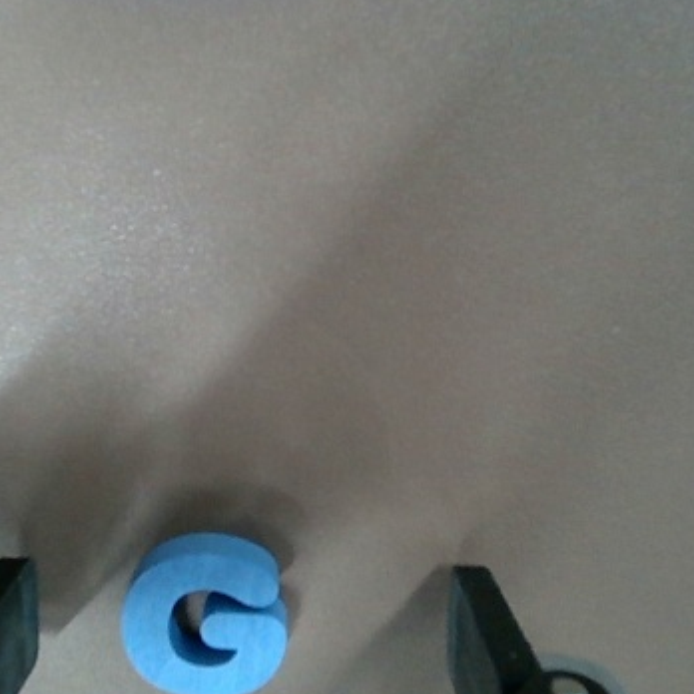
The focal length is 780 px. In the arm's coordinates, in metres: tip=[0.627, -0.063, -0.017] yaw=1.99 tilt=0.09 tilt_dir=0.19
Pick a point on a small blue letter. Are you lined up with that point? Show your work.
Small blue letter: pixel (238, 655)
Where the gripper would land: (242, 607)
Error right in the picture: about 0.000 m
Error up in the picture: about 0.001 m
Picture right, in the arm's axes = (cos(yaw), sin(yaw)) = (cos(1.99), sin(1.99)) = (-0.407, 0.913)
Picture up, in the arm's axes = (-sin(yaw), cos(yaw)) = (-0.913, -0.407)
Move = error right * picture right + error up * picture up = 0.000 * (-0.407, 0.913) + 0.001 * (-0.913, -0.407) = (-0.001, 0.000) m
Goal = tip + move = (0.627, -0.063) + (-0.001, 0.000) = (0.626, -0.063) m
Length of the move = sqrt((-0.001)^2 + 0.000^2) = 0.001 m
Lined up (within 0.02 m)? 0.001 < 0.02, so yes
